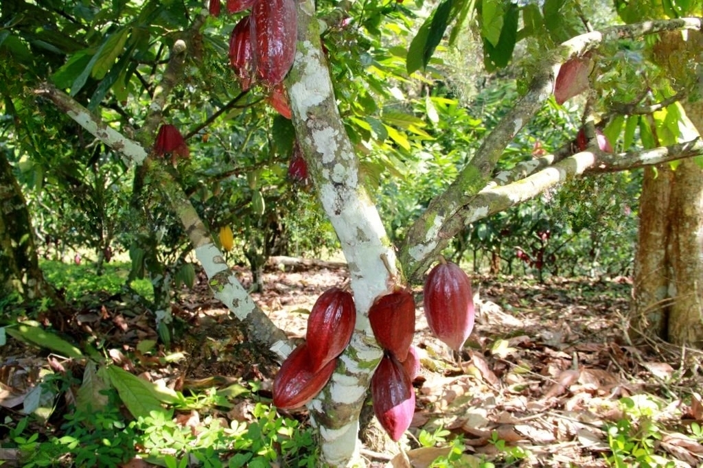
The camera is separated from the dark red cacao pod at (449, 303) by 1.52 m.
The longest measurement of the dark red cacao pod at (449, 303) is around 0.17 m.
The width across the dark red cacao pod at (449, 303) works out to 0.09 m.
